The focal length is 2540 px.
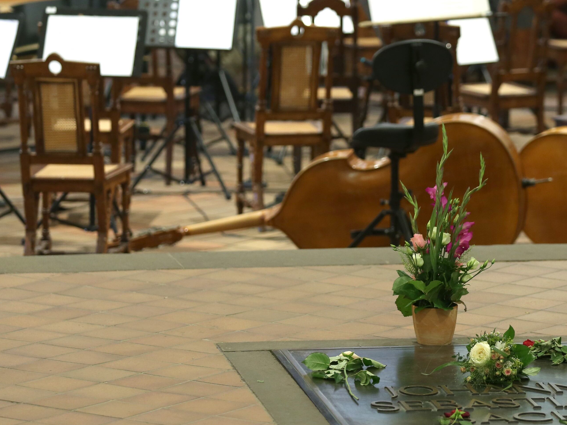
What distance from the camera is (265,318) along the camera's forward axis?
8.10 meters

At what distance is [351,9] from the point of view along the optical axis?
16.1 m

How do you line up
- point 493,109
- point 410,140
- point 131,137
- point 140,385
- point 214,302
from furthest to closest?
point 493,109, point 131,137, point 410,140, point 214,302, point 140,385

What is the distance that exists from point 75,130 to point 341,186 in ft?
4.48

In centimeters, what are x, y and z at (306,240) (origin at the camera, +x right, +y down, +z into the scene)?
(11, 13, 1187)

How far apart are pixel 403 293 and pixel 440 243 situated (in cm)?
19

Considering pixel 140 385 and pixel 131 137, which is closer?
pixel 140 385

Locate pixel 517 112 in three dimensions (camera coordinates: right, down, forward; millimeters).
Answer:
(2172, -933, 23569)

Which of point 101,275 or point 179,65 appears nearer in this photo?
point 101,275

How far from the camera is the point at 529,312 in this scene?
324 inches

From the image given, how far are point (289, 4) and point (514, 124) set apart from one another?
583 cm

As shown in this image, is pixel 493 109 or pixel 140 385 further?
pixel 493 109

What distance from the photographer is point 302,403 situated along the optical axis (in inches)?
258

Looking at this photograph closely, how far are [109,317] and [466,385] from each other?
67.1 inches

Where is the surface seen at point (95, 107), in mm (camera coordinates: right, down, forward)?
(-880, -493, 11901)

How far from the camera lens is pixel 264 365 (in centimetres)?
715

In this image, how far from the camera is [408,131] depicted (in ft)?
33.9

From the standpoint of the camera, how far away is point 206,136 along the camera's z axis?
66.5 ft

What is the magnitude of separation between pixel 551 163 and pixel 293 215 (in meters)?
1.36

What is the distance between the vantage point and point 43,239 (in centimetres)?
1283

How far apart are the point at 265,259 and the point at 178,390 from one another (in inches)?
109

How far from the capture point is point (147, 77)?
16.8 m

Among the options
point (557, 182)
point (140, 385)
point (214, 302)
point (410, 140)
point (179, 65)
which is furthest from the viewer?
point (179, 65)
